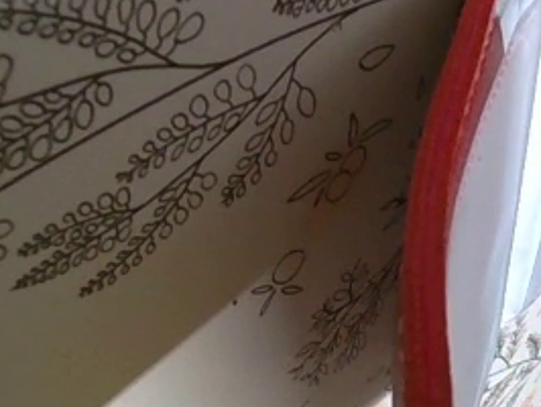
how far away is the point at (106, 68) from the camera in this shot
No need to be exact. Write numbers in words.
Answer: seventy-one millimetres
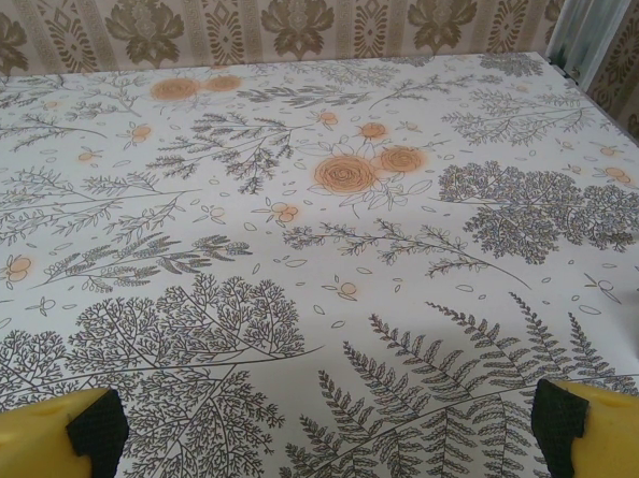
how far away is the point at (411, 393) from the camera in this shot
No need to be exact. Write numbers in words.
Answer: one hundred seventy-four millimetres
